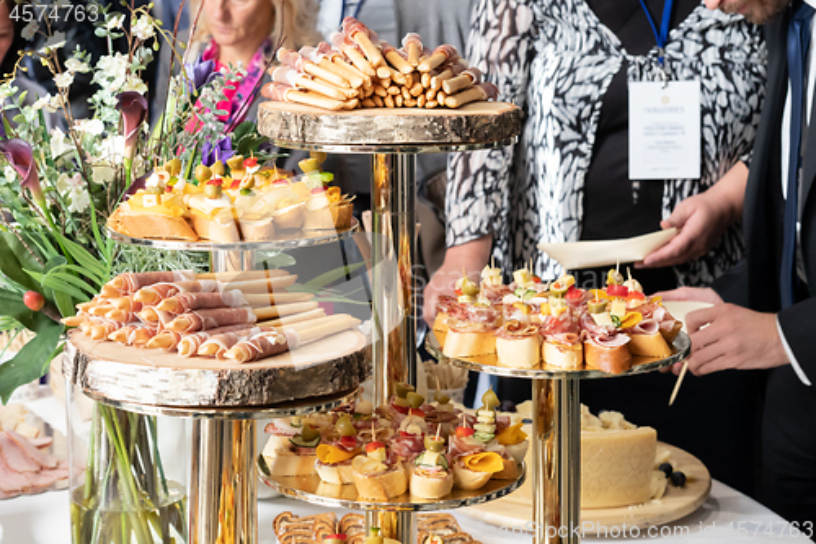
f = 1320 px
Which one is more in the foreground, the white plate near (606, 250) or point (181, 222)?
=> point (181, 222)
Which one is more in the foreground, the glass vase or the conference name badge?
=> glass vase
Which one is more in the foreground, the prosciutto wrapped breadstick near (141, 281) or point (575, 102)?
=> prosciutto wrapped breadstick near (141, 281)
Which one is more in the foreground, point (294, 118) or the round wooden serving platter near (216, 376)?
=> round wooden serving platter near (216, 376)
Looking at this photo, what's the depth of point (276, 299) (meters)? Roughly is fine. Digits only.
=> 1.2
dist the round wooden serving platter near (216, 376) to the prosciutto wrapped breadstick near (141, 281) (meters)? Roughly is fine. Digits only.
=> 0.2
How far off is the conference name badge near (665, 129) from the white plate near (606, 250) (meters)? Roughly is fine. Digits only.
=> 0.5
